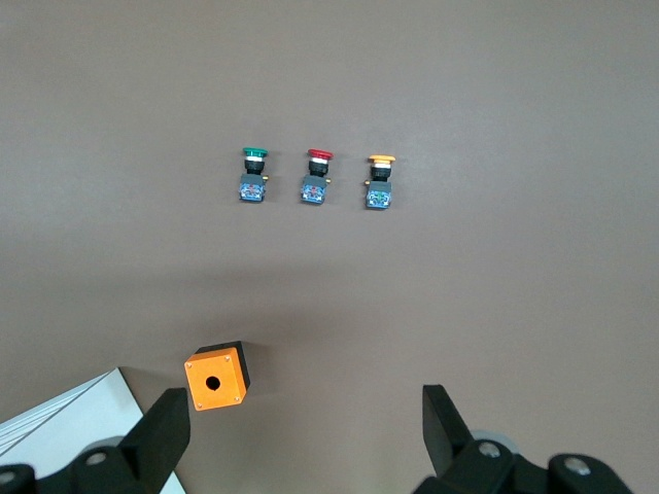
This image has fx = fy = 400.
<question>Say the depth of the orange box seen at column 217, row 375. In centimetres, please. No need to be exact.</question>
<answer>59</answer>
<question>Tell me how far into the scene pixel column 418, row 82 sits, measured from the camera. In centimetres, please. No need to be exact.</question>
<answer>60</answer>
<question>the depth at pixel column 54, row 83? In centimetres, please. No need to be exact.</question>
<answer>61</answer>
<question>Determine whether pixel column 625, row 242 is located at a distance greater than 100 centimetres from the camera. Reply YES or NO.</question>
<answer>NO</answer>
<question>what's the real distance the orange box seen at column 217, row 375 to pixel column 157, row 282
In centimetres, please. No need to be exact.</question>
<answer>18</answer>
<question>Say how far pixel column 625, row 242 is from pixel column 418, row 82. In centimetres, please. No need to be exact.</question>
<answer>40</answer>
